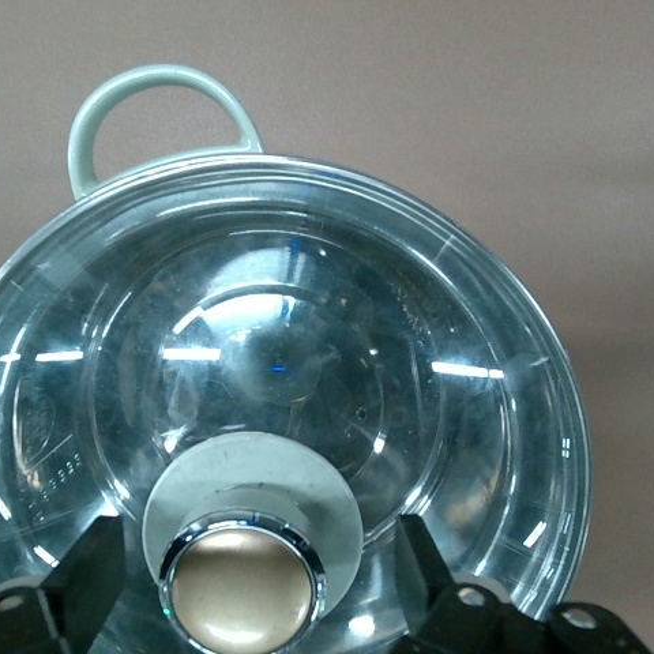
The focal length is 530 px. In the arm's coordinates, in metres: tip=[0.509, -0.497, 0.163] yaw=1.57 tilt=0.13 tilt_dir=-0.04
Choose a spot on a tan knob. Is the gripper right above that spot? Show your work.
Tan knob: at (240, 594)
Where the gripper would land: (259, 532)
Gap right in the picture ≈ -0.004 m
Gap up in the picture ≈ -0.002 m
Picture right, in the arm's axes = (cos(yaw), sin(yaw)) = (cos(1.57), sin(1.57)) = (0.001, 1.000)
Picture up, in the arm's axes = (-sin(yaw), cos(yaw)) = (-1.000, 0.001)
Move = gap right · picture right + gap up · picture up = -0.004 · (0.001, 1.000) + (-0.002) · (-1.000, 0.001) = (0.002, -0.004) m
New position = tip + move = (0.509, -0.497) + (0.002, -0.004) = (0.511, -0.501) m
Distance to move = √(0.002² + (-0.004)²) = 0.004 m
Lined up (within 0.02 m)? 0.004 < 0.02, so yes
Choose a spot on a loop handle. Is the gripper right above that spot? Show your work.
Loop handle: at (162, 105)
Where the gripper would land: (259, 532)
Gap right in the picture ≈ -0.061 m
Gap up in the picture ≈ 0.160 m
Picture right, in the arm's axes = (cos(yaw), sin(yaw)) = (cos(1.57), sin(1.57)) = (0.001, 1.000)
Picture up, in the arm's axes = (-sin(yaw), cos(yaw)) = (-1.000, 0.001)
Move = gap right · picture right + gap up · picture up = -0.061 · (0.001, 1.000) + 0.160 · (-1.000, 0.001) = (-0.160, -0.061) m
New position = tip + move = (0.509, -0.497) + (-0.160, -0.061) = (0.349, -0.558) m
Distance to move = √((-0.160)² + (-0.061)²) = 0.171 m
Lined up (within 0.02 m)? 0.171 ≥ 0.02, so no
